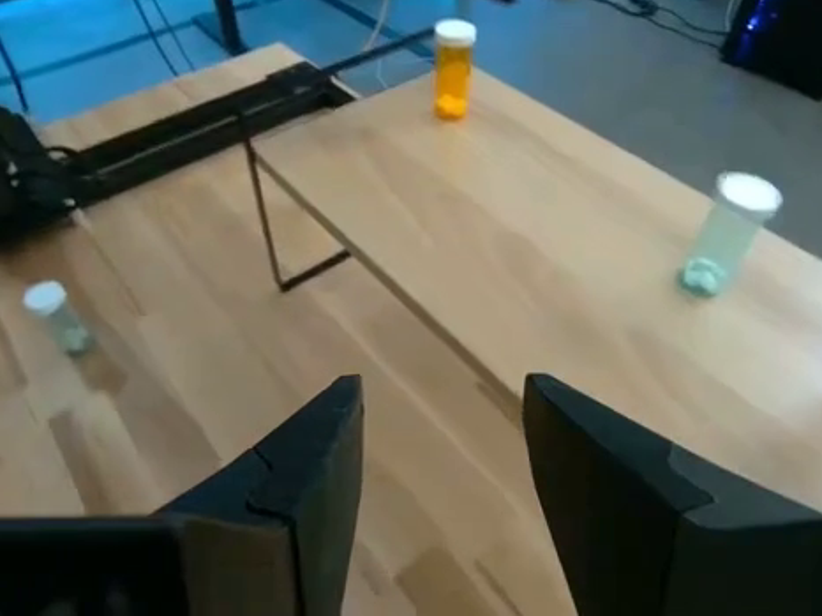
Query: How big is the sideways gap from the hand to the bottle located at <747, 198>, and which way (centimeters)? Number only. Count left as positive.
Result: -14.7
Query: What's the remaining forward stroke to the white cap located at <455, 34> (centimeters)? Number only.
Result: 31.1
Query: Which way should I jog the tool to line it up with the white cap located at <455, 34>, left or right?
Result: right
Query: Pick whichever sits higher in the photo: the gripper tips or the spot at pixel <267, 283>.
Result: the spot at pixel <267, 283>
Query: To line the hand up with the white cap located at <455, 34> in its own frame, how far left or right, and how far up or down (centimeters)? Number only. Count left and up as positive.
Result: [-2.5, 8.6]
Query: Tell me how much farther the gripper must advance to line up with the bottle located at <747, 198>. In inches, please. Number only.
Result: 6.4
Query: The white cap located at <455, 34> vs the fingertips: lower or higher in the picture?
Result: higher
